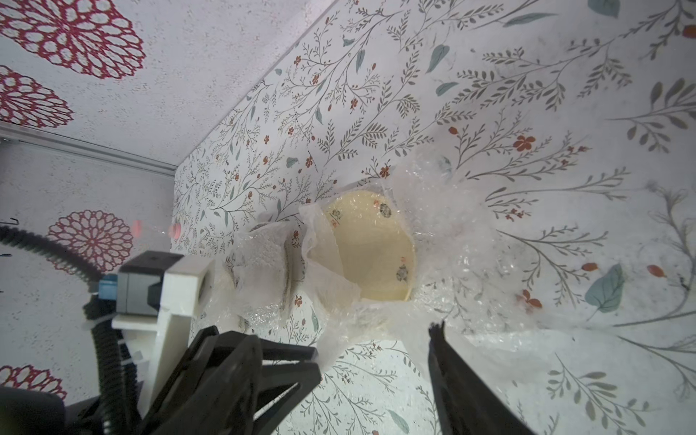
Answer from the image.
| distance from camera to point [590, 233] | 18 cm |
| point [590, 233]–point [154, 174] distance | 106 cm |
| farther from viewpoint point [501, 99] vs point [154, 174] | point [154, 174] |
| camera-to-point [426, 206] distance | 26 cm |
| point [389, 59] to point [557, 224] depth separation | 13 cm |
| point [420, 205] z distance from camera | 27 cm |
